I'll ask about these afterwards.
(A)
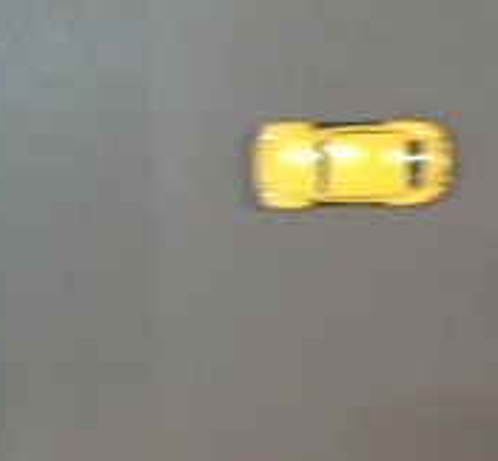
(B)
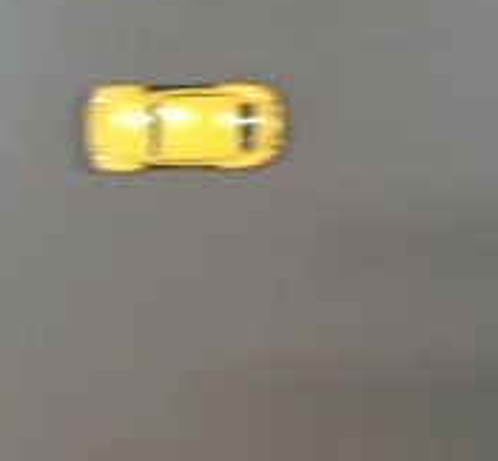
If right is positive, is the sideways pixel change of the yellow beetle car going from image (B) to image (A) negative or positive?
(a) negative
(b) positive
(b)
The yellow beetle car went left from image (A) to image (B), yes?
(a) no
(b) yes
(b)
